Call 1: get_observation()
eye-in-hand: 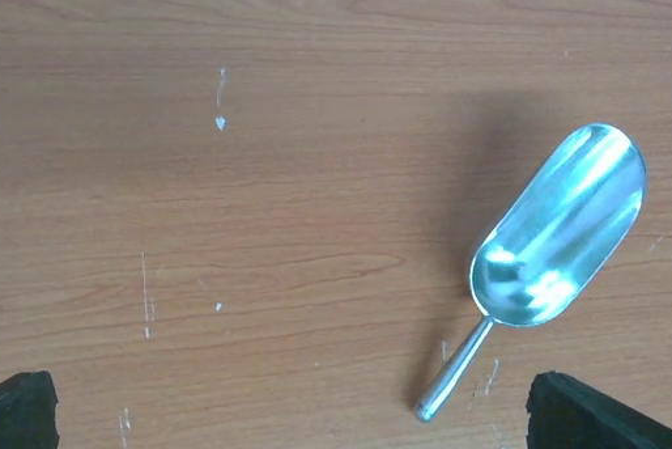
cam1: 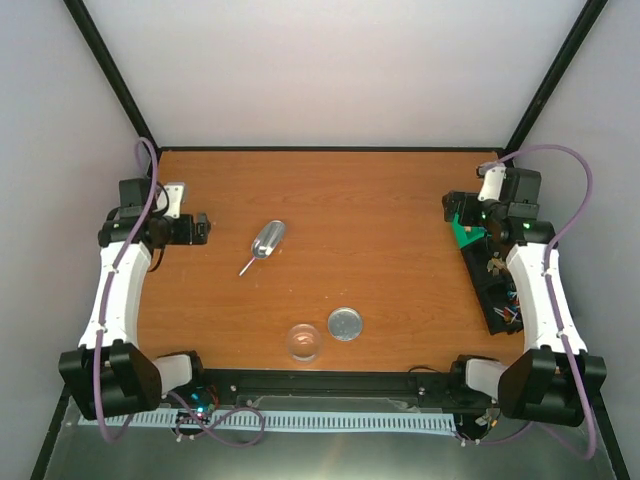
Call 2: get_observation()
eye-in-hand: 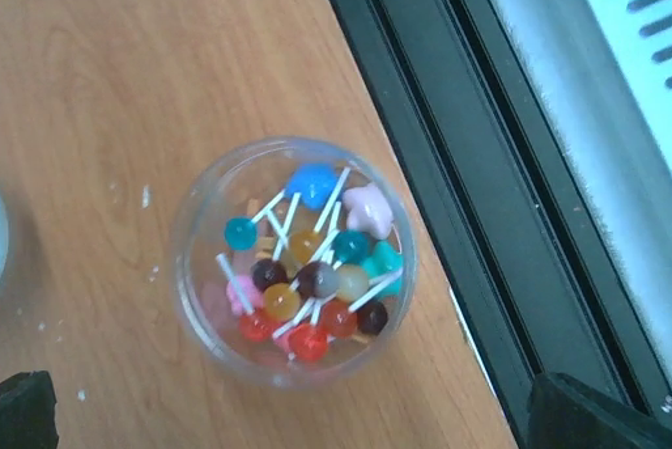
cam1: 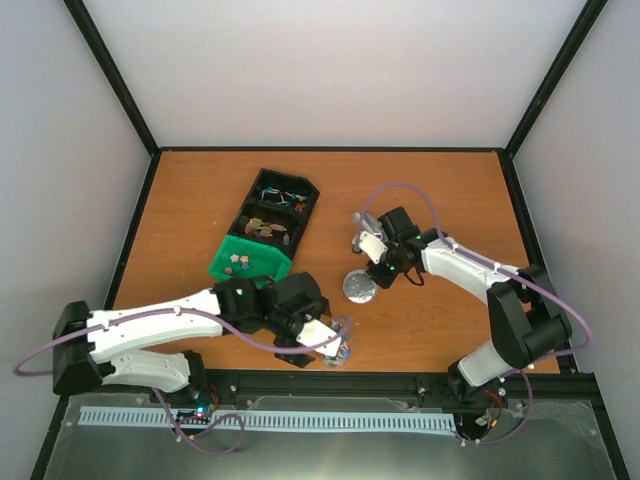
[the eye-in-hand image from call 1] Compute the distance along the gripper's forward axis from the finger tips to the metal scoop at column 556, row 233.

17.7 cm

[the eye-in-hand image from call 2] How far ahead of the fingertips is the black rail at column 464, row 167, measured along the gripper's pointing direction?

12.8 cm

